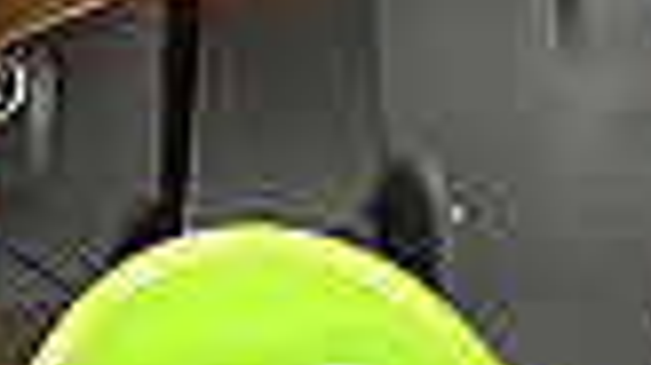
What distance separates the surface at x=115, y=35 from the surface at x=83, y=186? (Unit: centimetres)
12.9
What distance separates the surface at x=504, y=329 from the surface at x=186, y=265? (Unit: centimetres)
30.2
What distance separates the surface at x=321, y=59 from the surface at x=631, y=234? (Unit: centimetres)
27.8
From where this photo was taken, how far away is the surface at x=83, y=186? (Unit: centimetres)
62.3
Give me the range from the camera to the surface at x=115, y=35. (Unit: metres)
0.637
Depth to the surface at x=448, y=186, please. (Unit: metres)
0.449
